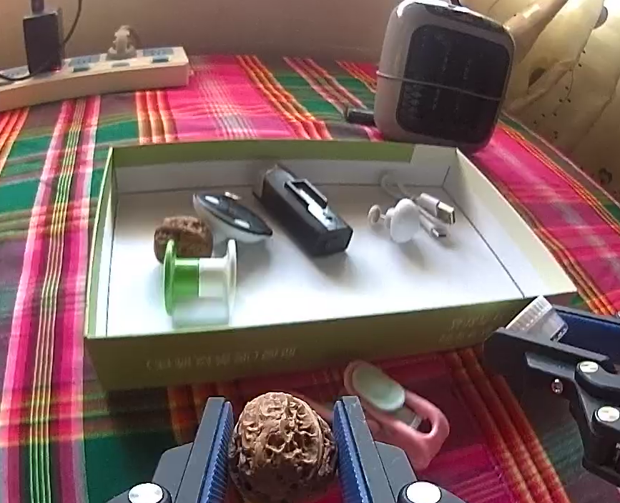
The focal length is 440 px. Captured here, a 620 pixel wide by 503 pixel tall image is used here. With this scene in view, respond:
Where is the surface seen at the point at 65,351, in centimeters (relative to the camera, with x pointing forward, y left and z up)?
(17.1, 10.9, -4.2)

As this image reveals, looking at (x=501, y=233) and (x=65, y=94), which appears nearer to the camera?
(x=501, y=233)

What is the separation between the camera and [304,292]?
221 mm

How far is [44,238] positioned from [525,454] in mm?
279

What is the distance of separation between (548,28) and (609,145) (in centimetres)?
33.4

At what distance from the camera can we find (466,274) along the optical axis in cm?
25.7

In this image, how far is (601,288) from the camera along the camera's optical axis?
0.923 feet

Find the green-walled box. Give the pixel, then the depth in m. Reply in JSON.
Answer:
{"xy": [210, 359], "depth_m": 0.160}

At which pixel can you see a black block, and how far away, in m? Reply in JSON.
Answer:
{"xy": [307, 213], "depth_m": 0.239}

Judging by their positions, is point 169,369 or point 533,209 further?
point 533,209

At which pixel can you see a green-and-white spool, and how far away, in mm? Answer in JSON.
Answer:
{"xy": [199, 281], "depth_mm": 184}

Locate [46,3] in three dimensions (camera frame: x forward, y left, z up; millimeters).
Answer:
(436, 332, 337)

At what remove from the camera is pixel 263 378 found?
17.9 centimetres

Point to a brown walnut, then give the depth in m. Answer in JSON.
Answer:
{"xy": [282, 449], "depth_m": 0.092}

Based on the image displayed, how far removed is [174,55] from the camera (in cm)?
42.9

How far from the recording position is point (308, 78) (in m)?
0.492

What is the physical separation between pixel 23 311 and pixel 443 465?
20.7 cm

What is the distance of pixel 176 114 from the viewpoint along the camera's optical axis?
36.2cm

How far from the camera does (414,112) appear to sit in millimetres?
355

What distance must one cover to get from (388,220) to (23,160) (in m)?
0.270

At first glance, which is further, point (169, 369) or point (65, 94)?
point (65, 94)
